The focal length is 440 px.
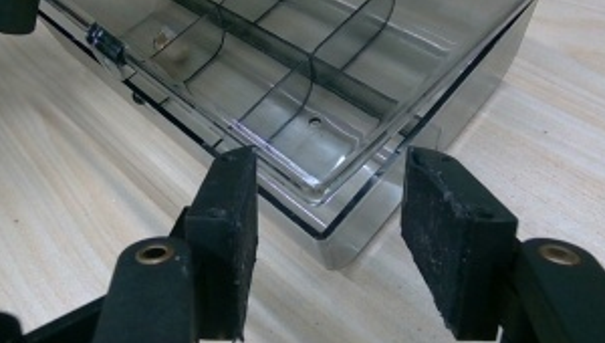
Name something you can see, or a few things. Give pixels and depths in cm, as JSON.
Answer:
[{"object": "small latch", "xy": [105, 39], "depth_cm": 16.0}]

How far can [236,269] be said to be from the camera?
0.244 ft

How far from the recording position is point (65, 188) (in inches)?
7.79

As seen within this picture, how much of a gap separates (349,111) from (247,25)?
0.200 ft

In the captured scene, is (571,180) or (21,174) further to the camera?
(21,174)

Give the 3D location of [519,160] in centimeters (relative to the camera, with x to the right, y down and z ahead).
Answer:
(8.5, -0.4, 17.3)

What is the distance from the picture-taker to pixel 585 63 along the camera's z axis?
19.0 cm

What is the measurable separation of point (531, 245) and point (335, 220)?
0.191 ft

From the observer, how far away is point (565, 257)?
68mm

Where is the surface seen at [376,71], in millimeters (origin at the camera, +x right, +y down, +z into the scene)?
(34, -46, 202)

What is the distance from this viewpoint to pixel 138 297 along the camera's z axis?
0.061 m

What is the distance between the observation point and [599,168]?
0.545 feet

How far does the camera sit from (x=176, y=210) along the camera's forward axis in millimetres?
184

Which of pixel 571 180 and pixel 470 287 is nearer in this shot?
pixel 470 287

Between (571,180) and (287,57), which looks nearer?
(571,180)

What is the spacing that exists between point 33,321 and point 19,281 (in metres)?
0.020

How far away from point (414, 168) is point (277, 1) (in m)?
0.177

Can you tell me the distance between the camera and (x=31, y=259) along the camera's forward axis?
0.183m
